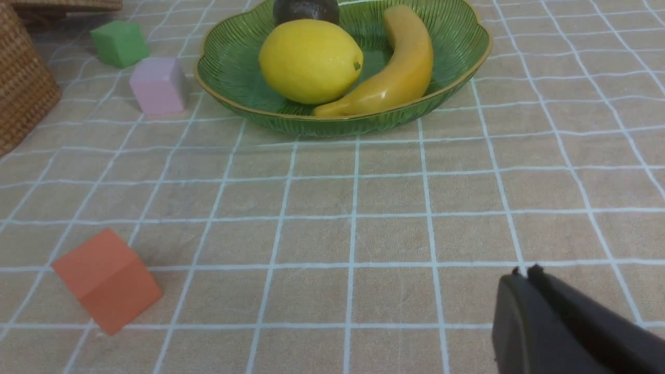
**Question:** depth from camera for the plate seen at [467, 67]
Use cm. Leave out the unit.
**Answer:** 39.1

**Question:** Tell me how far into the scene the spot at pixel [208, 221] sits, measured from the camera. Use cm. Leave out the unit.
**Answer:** 31.3

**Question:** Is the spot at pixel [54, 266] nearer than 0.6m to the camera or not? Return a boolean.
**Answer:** True

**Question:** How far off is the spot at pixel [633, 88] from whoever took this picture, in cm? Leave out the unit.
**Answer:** 37.9

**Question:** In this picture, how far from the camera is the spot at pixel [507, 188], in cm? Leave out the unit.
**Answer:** 31.0

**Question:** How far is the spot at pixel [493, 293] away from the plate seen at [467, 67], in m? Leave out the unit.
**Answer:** 0.212

